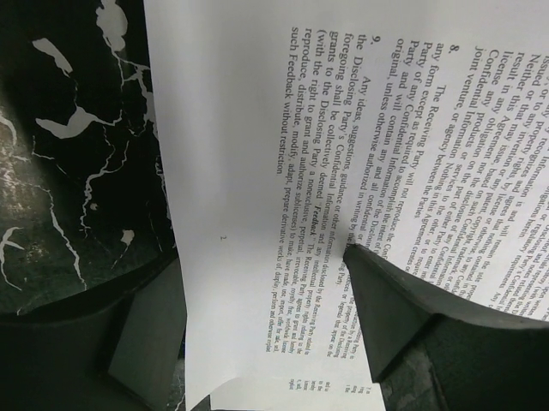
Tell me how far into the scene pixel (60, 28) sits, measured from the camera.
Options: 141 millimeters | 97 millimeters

97 millimeters

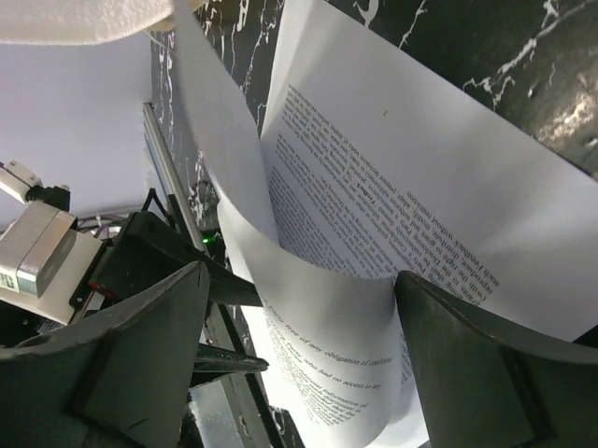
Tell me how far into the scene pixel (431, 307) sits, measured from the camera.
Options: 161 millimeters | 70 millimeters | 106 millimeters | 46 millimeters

106 millimeters

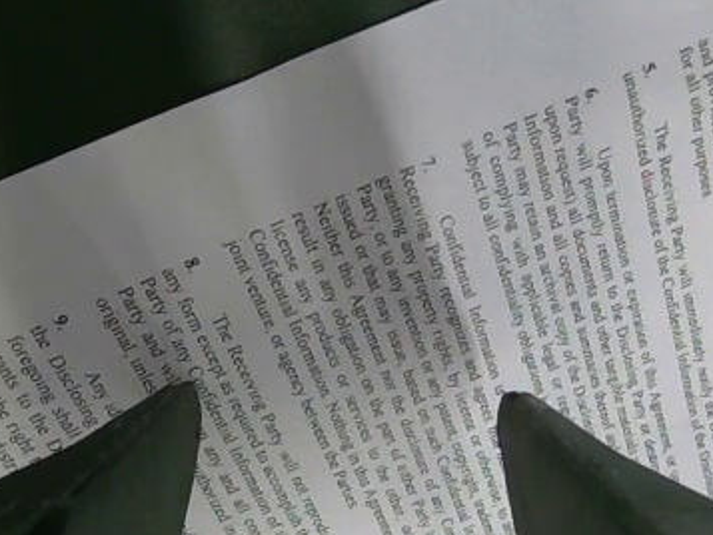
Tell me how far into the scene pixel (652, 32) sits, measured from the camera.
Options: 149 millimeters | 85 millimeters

149 millimeters

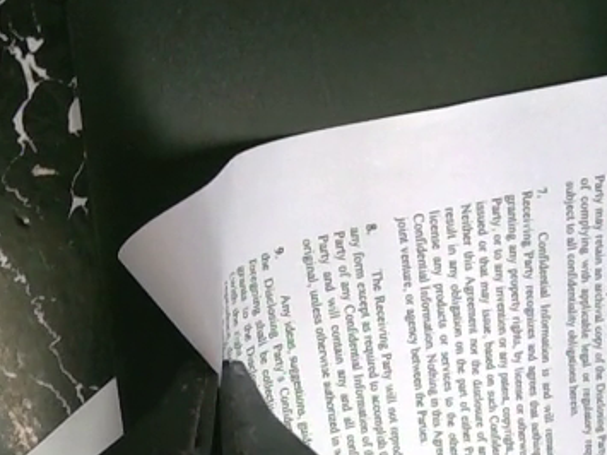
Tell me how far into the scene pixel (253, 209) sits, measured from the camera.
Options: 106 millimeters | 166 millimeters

166 millimeters

